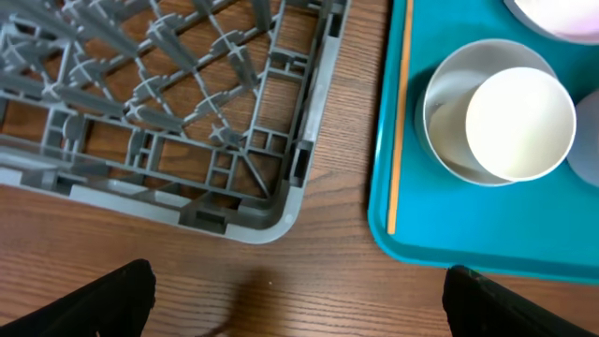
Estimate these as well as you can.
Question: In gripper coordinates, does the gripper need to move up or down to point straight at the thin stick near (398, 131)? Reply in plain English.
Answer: For pointing at the thin stick near (398, 131), the required vertical shift in the tool frame is down.

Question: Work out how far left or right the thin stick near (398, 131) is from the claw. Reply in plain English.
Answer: The lateral shift required before the jaws line up with the thin stick near (398, 131) is 92mm right.

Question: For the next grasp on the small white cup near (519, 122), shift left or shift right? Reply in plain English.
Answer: In this image, the small white cup near (519, 122) sits on the gripper's right.

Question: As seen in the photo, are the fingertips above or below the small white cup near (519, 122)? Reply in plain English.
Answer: The fingertips appear below the small white cup near (519, 122) in the photo.

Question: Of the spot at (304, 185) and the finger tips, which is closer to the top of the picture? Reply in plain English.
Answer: The spot at (304, 185) is closer to the top edge than the finger tips.

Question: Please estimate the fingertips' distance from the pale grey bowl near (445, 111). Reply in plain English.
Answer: From the fingertips, the distance to the pale grey bowl near (445, 111) comes to 210mm.

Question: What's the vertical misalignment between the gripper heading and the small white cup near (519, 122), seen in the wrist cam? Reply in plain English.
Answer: The gripper's vertical error to the small white cup near (519, 122), expressed in its own frame, is 10mm up.

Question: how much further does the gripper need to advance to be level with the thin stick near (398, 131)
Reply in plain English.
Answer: The gripper's remaining advance to be level with the thin stick near (398, 131) is 202mm.

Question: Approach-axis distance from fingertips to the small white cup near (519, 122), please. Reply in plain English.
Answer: The approach-axis offset between the TCP and the small white cup near (519, 122) is 130mm.

